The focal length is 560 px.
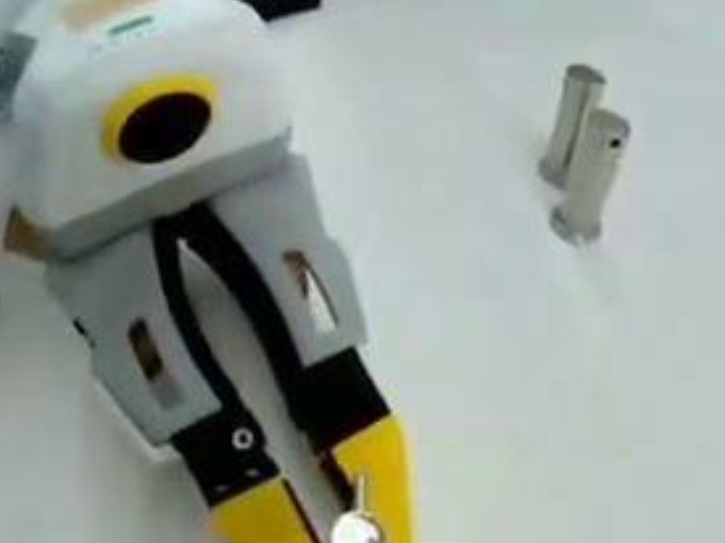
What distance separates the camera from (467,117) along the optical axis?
0.33 meters

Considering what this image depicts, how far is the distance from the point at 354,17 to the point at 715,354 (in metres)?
0.36

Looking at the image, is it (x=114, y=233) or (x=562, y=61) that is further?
(x=562, y=61)

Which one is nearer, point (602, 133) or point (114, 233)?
point (114, 233)

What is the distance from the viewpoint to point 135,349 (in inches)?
5.58

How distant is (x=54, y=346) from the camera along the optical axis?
226 millimetres

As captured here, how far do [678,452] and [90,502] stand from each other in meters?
0.23

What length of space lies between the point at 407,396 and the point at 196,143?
126 millimetres

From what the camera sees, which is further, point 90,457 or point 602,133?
point 602,133

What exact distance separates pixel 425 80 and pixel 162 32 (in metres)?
0.28

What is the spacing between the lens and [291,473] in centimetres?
18.6

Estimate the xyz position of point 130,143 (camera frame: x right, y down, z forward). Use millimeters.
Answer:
(-49, -30, 112)

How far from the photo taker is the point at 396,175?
0.29m

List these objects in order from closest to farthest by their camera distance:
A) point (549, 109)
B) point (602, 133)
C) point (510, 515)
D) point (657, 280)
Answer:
1. point (510, 515)
2. point (602, 133)
3. point (657, 280)
4. point (549, 109)

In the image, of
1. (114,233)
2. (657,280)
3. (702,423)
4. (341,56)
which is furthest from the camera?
(341,56)

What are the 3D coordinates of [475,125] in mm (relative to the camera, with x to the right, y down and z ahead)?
(67, -89, 322)

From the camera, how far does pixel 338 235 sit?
262 millimetres

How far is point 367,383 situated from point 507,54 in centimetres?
32.4

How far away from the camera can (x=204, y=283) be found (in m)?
0.24

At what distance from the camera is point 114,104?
0.10 metres

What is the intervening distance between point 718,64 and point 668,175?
0.24m

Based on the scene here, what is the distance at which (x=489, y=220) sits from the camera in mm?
267

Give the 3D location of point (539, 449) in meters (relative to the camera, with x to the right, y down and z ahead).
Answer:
(0.066, 0.063, 0.191)
